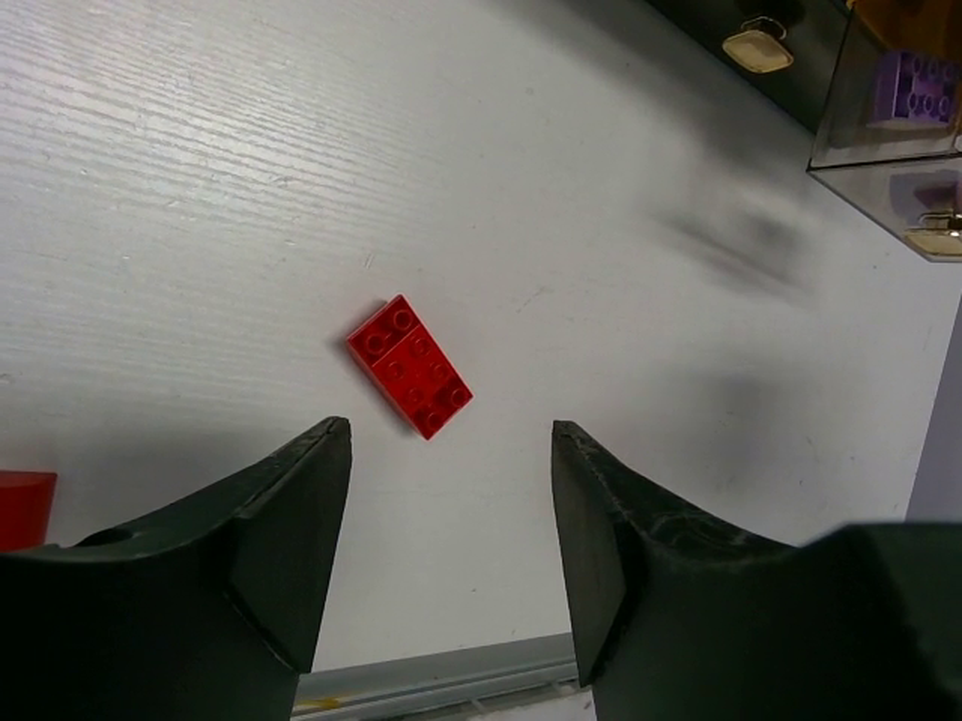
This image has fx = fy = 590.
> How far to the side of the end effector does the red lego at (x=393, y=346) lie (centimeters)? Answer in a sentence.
The side offset from the fingertips to the red lego at (x=393, y=346) works out to 2.9 cm to the left.
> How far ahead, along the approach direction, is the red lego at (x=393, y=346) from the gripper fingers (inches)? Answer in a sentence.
Projected onto the approach axis, the distance from the fingertips to the red lego at (x=393, y=346) comes to 3.5 in.
